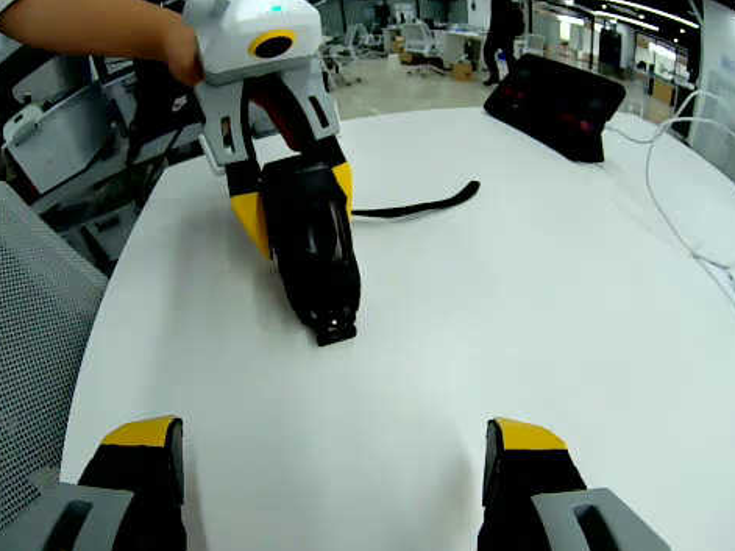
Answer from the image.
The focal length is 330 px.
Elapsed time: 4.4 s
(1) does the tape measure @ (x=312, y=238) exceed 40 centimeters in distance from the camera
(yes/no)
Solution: No
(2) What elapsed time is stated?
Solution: 4.4 seconds
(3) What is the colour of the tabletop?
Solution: The tabletop is white.
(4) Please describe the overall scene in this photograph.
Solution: A hand at the upper left holds a white and grey gripper with yellow and black fingers, which grasps a black object with a strap-like tail above a white table. Another pair of yellow-tipped gripper fingers appears at the bottom of the view, and a dark device stands towards the far side of the table. An office area with chairs and desks is visible in the background.
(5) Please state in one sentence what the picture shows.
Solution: The picture shows a hand-held gripper grasping a black object over a white table in an office, with the fingers of another gripper in the foreground.
